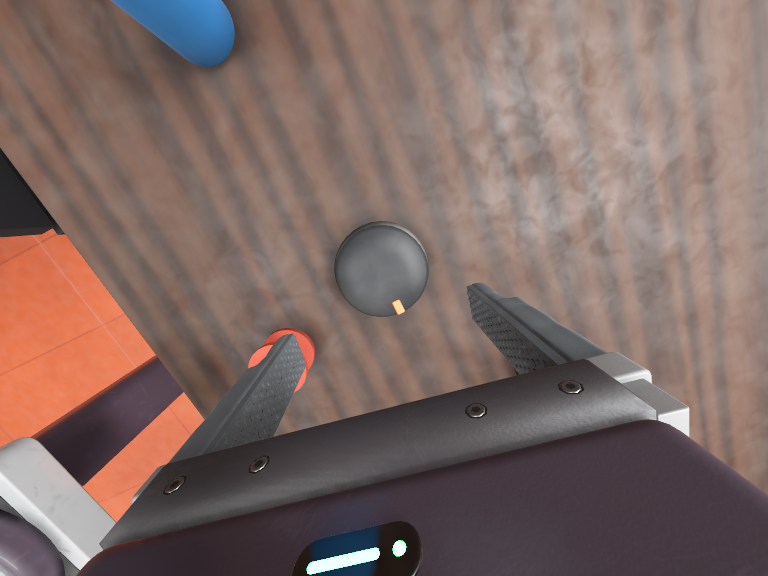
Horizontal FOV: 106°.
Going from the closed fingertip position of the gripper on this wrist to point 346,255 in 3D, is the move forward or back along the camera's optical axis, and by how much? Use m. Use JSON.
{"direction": "forward", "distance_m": 0.142}

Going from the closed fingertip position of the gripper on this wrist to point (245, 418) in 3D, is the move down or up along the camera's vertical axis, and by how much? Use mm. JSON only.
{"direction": "down", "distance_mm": 26}

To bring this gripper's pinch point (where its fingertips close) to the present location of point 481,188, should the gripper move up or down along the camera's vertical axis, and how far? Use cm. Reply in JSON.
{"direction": "up", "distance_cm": 14.1}

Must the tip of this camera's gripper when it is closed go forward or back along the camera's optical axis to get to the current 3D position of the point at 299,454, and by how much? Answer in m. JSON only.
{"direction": "back", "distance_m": 0.119}

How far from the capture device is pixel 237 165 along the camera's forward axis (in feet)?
1.081

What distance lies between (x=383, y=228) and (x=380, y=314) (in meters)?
0.100

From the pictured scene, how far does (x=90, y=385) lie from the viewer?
129.7cm

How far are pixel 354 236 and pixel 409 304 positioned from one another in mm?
101

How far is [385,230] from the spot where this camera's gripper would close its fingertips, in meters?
0.162

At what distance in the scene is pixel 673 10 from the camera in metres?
0.299

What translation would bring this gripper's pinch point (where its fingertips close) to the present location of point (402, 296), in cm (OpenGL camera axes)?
(2.2, 1.5, -15.4)

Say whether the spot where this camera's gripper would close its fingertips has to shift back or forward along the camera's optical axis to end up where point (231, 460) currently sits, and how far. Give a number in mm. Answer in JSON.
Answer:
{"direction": "back", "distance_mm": 114}

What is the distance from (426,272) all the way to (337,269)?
0.102m

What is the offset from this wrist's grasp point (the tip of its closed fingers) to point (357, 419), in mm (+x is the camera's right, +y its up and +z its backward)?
(-6, -8, 113)

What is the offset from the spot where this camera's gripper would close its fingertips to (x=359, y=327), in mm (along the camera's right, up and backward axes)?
(-32, -28, -200)

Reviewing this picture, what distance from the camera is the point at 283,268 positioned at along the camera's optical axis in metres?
0.361

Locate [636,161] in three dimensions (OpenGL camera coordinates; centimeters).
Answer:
(29.3, 14.7, -33.6)

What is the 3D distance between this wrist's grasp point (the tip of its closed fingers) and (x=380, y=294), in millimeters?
153

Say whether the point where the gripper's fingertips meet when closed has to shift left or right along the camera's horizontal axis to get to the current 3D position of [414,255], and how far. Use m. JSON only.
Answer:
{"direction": "right", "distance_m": 0.034}

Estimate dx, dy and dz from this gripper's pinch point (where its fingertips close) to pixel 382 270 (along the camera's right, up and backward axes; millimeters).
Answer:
(-2, 44, -145)
